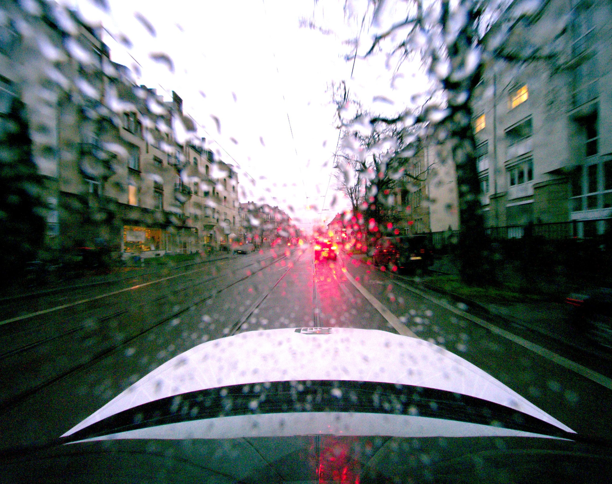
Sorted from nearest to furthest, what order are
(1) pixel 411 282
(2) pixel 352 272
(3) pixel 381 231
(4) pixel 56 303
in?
(4) pixel 56 303 → (1) pixel 411 282 → (2) pixel 352 272 → (3) pixel 381 231

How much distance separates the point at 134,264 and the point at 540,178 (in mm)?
27658

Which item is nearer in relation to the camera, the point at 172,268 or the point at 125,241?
the point at 172,268

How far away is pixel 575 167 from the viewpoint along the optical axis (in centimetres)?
1346

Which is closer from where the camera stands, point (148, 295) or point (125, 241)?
point (148, 295)

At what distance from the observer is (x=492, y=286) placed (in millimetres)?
6278

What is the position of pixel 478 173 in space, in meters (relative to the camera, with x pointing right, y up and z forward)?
(4.93, 1.95, 6.72)

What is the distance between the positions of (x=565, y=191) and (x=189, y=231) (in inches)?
1446

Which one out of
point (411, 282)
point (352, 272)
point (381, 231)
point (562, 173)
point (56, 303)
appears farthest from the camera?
point (381, 231)

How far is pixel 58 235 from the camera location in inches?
597

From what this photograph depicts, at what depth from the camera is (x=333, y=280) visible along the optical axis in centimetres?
901

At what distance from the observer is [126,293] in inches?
294

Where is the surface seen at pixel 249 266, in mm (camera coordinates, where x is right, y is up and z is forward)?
(-3915, -1663, 14826)

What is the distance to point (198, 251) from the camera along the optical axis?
3408cm

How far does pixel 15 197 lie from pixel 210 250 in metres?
22.0

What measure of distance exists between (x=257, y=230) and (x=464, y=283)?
6916 cm

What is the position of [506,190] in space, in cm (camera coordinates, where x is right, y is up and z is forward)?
(1504, 380, 1757)

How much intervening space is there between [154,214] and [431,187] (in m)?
33.2

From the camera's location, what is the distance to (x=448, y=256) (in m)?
8.72

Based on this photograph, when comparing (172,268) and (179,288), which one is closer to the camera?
(179,288)

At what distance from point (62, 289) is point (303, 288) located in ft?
29.0

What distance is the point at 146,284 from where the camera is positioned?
30.1 feet

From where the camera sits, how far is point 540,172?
48.8 feet
